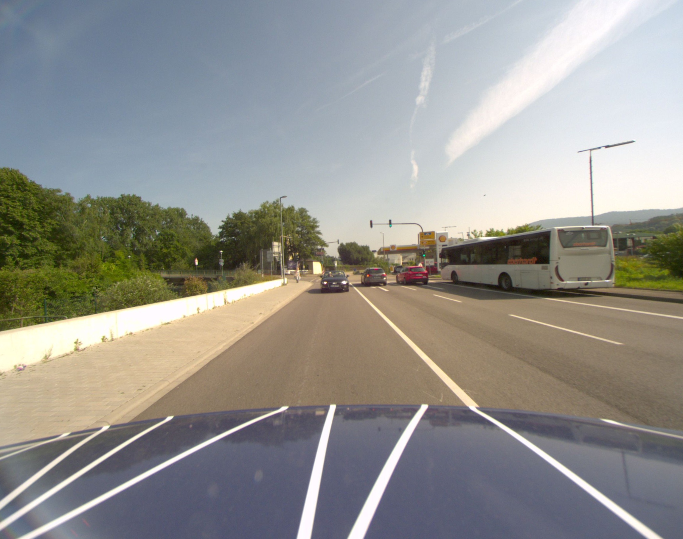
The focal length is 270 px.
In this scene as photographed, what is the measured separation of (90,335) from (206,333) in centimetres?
229

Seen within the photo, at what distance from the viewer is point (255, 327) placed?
783 centimetres

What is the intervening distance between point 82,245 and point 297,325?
5498cm

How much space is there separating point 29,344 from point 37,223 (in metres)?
51.7

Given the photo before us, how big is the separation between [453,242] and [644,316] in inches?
1155

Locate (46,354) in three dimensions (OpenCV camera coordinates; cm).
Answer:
(-523, 151, 464)

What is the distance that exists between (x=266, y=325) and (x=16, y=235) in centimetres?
5255

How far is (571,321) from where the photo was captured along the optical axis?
7591 mm

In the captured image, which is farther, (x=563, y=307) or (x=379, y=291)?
(x=379, y=291)

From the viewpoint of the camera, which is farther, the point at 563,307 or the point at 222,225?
the point at 222,225

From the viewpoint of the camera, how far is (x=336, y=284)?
688 inches

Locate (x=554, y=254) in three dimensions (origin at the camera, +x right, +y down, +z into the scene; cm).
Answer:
(873, -61, 1147)

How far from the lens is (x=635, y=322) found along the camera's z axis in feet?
24.1

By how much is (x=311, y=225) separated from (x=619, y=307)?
55.1 metres

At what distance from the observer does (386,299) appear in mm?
13275

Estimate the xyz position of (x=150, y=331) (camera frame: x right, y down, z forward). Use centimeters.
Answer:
(-516, 166, 715)

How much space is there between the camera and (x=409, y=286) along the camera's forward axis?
2045 centimetres

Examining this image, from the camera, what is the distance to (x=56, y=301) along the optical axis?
61.7 feet

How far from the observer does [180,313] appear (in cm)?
843

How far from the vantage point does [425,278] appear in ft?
64.4

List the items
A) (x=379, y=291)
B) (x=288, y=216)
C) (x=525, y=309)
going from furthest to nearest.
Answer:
(x=288, y=216), (x=379, y=291), (x=525, y=309)

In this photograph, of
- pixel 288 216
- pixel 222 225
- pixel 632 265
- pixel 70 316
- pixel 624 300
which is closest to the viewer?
pixel 624 300

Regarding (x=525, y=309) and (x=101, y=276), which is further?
(x=101, y=276)
